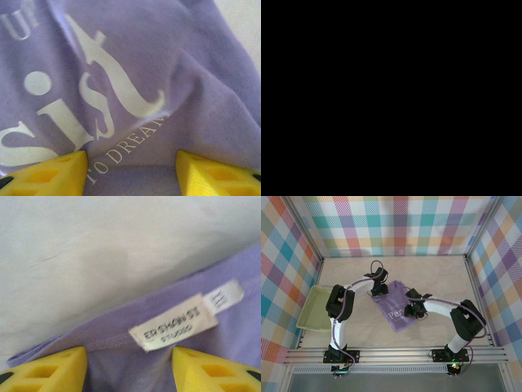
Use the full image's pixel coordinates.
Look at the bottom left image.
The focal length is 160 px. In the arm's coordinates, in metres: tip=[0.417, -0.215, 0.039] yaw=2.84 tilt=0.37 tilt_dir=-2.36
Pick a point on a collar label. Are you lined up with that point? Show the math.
Collar label: at (173, 326)
Where the gripper would land: (128, 352)
Gap right in the picture ~ 0.026 m
Gap up in the picture ~ 0.017 m
Picture right, in the arm's axes = (cos(yaw), sin(yaw)) = (cos(2.84), sin(2.84)) = (-0.955, 0.297)
Picture up, in the arm's axes = (-sin(yaw), cos(yaw)) = (-0.297, -0.955)
Move = gap right * picture right + gap up * picture up = 0.026 * (-0.955, 0.297) + 0.017 * (-0.297, -0.955) = (-0.030, -0.009) m
Target = tip + move = (0.417, -0.215) + (-0.030, -0.009) = (0.387, -0.224) m
Length of the move = sqrt((-0.030)**2 + (-0.009)**2) = 0.031 m
Lined up (within 0.02 m)? 0.031 >= 0.02, so no
